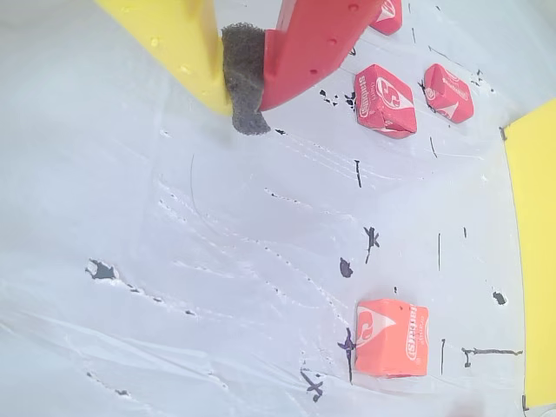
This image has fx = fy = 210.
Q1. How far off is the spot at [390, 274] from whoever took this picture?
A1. 16.9 centimetres.

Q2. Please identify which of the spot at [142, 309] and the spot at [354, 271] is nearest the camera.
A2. The spot at [142, 309].

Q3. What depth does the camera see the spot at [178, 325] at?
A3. 11.1 centimetres.

